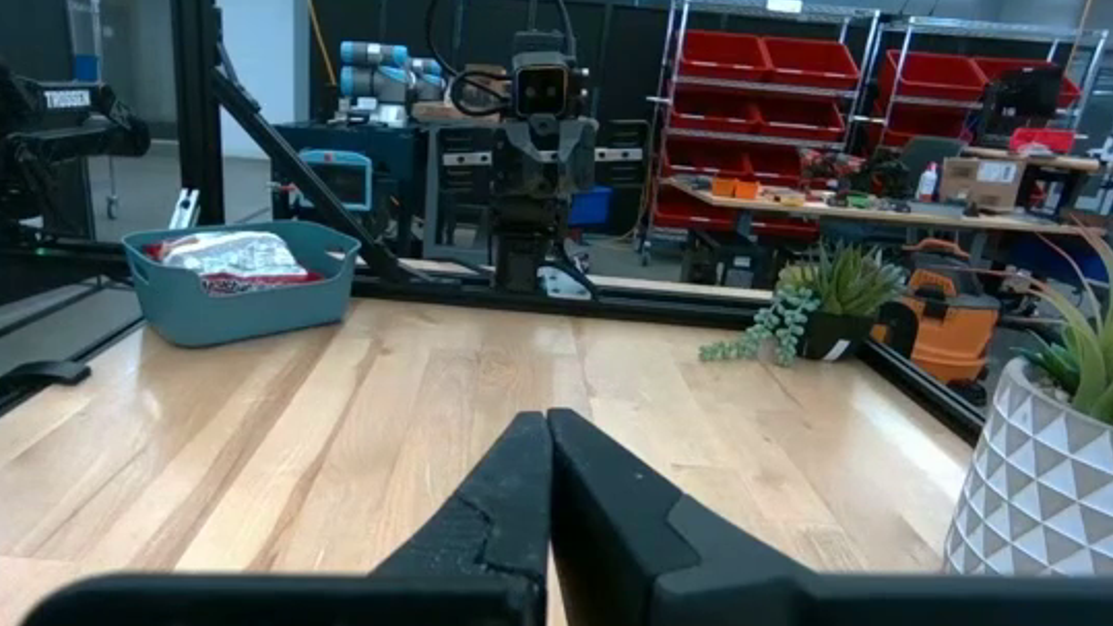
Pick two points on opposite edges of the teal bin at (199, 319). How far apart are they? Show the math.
Real size ~ 19.2 cm
Edges: (136, 292), (352, 275)
Size in the image = sqrt((352 - 136)**2 + (292 - 275)**2) = 217 px
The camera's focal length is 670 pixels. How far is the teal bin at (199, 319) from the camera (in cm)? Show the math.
Depth = focal length * real size / size in the image = 670 * 19.2 / 217 = 59.3 cm
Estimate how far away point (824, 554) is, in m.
0.38
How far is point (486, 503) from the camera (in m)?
0.07
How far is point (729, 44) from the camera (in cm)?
355.8
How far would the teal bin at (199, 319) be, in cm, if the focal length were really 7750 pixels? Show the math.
Depth = focal length * real size / size in the image = 7750 * 19.2 / 217 = 685.7 cm
